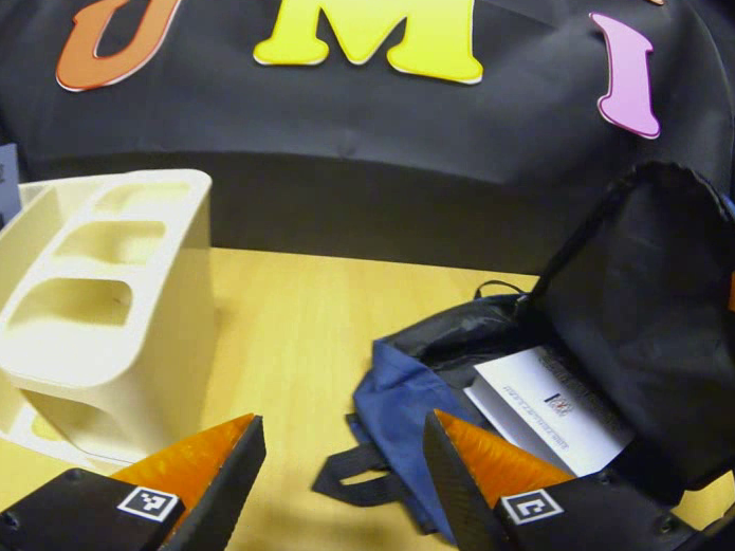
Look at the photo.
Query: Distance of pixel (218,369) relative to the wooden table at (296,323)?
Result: My estimate is 4 in.
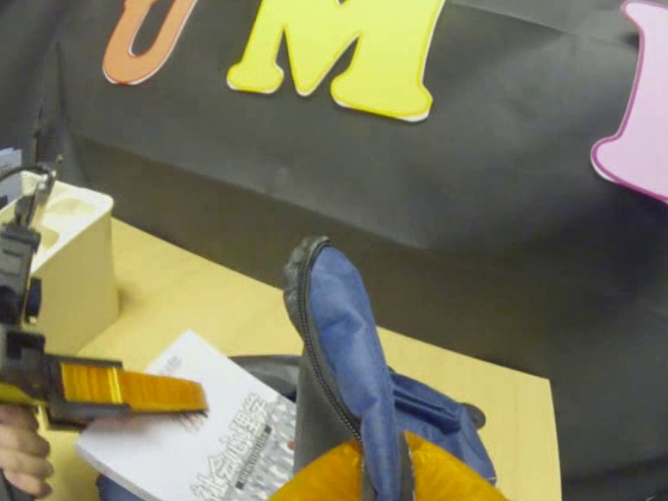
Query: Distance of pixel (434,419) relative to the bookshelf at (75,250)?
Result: My estimate is 19 in.
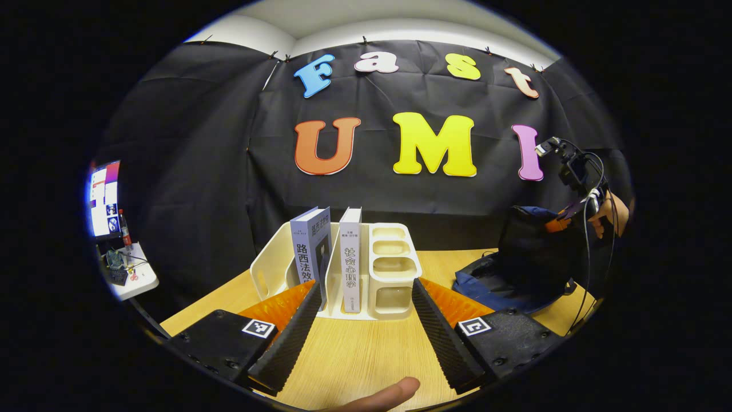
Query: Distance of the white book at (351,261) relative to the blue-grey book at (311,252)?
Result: My estimate is 3 in.
